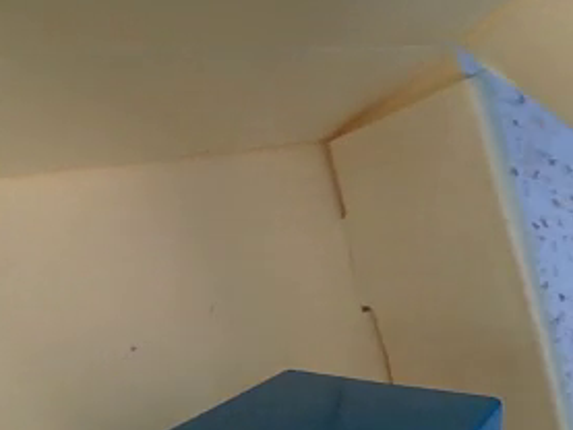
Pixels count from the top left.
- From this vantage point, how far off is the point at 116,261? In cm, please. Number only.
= 14.4
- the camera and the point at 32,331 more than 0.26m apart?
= No.
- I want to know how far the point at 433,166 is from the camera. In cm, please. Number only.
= 15.2
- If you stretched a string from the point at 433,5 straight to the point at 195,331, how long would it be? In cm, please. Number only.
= 7.1
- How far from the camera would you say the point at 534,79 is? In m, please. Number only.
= 0.134
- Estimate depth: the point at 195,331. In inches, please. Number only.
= 5.9
